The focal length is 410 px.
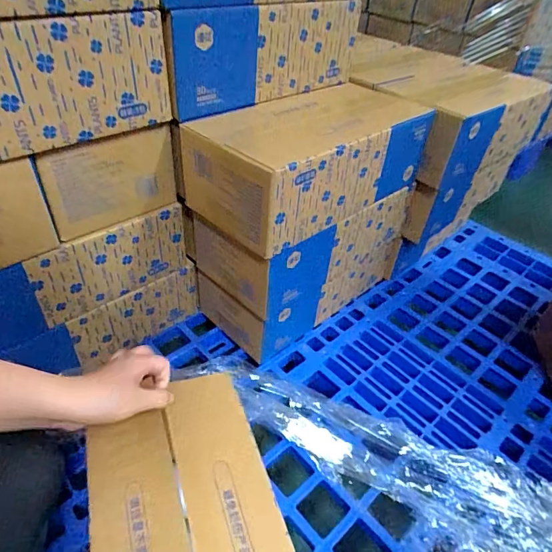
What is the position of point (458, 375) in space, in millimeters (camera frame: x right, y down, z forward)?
(300, 163, 675)

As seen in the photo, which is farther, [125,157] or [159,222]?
[159,222]

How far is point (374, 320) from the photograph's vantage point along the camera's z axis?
769mm

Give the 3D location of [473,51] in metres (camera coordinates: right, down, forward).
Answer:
(0.508, -0.578, 1.059)

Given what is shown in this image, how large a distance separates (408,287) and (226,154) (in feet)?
1.68

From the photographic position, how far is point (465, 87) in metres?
0.69

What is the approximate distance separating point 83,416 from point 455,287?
2.405ft

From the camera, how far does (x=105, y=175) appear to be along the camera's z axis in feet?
1.59

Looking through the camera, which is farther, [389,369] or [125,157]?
[389,369]

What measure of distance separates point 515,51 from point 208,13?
90.0cm

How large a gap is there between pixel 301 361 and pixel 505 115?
0.52m

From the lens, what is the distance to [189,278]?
66.7 cm

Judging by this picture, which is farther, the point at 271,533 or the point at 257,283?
the point at 257,283

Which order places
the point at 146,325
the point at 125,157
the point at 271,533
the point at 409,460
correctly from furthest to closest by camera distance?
the point at 146,325 > the point at 409,460 > the point at 125,157 > the point at 271,533

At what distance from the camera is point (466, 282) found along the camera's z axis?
86.3 cm

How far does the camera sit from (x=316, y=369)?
66.7cm

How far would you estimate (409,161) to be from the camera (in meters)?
0.62

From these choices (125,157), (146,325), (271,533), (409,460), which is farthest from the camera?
(146,325)

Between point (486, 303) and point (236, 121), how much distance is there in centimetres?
60.8

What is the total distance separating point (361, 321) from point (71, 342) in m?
0.48

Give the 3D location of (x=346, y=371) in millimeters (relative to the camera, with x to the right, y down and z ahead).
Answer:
(114, 154, 668)

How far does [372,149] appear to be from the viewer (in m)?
0.53

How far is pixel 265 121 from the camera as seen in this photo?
532 mm
